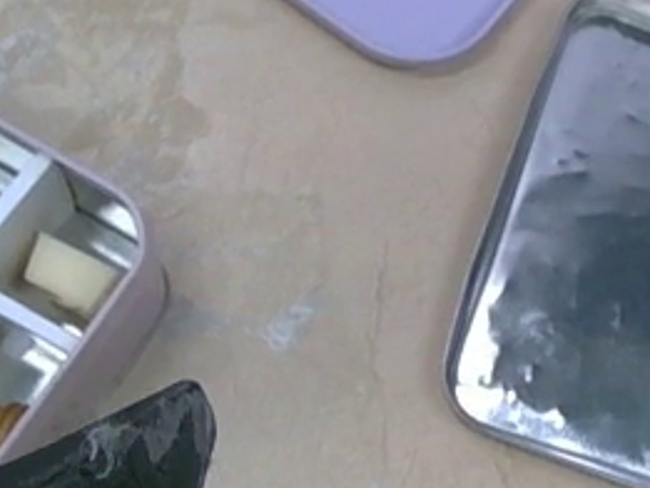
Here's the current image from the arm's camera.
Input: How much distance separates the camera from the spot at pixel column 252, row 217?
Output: 39.6 cm
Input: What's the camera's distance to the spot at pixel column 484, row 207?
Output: 39.9 cm
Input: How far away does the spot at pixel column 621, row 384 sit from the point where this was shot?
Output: 37.4 cm
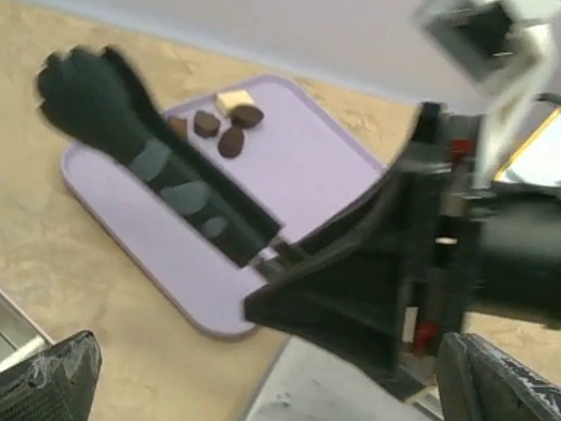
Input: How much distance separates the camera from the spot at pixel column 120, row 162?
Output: 28.2 cm
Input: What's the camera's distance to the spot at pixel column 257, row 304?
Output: 29.0 cm
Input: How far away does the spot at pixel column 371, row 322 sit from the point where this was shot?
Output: 26.0 cm
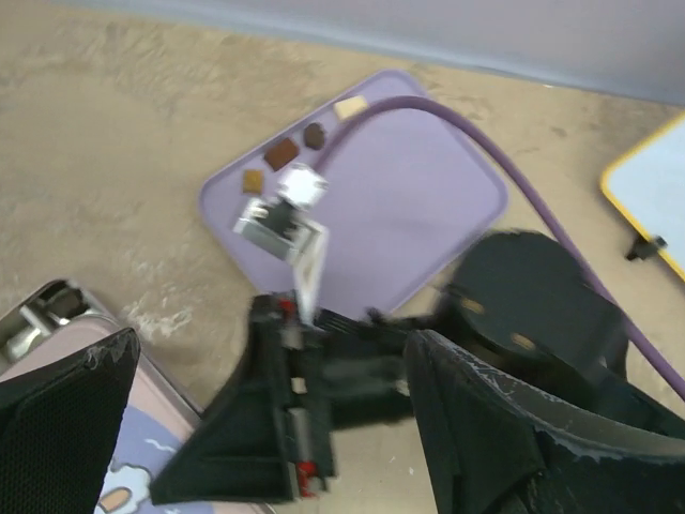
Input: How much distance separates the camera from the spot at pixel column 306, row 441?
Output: 22.7 cm
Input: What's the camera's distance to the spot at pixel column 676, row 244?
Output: 56.2 cm
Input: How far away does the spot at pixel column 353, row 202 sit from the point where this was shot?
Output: 49.9 cm
